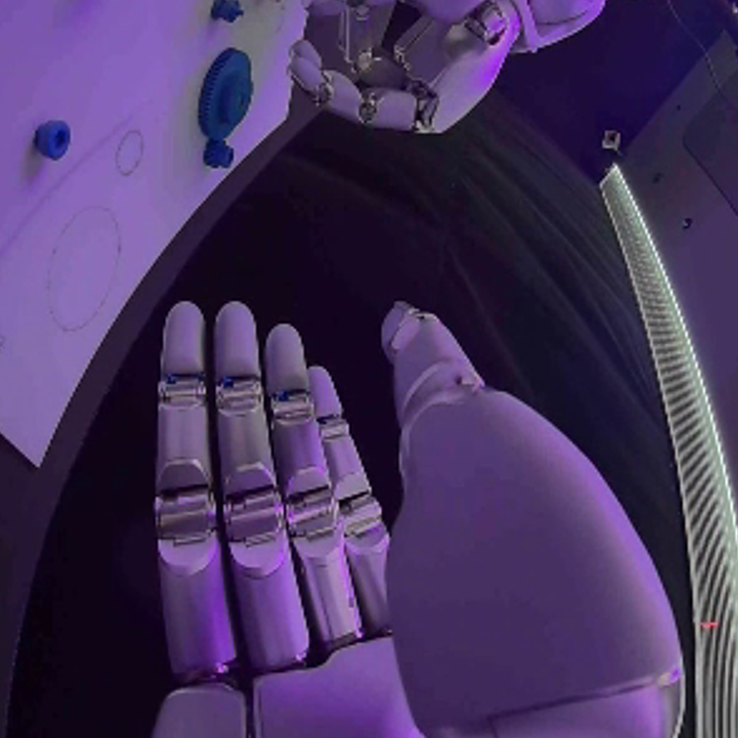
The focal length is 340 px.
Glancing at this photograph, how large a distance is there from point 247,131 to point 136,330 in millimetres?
187

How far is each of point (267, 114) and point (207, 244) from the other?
0.131 metres

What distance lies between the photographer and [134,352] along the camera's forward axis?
27.1 cm

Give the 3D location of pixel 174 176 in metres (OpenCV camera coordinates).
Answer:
(-0.154, -0.123, 0.234)

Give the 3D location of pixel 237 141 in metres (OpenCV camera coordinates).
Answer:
(-0.135, -0.184, 0.309)

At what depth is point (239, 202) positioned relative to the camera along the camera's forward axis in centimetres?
39.8

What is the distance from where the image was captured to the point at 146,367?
0.903ft

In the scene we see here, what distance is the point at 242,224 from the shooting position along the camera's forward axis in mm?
392

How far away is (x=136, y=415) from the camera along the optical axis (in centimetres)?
26.0

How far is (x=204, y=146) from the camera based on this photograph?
257 mm

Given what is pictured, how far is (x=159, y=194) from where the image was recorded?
0.224 metres

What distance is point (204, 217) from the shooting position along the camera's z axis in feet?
1.107
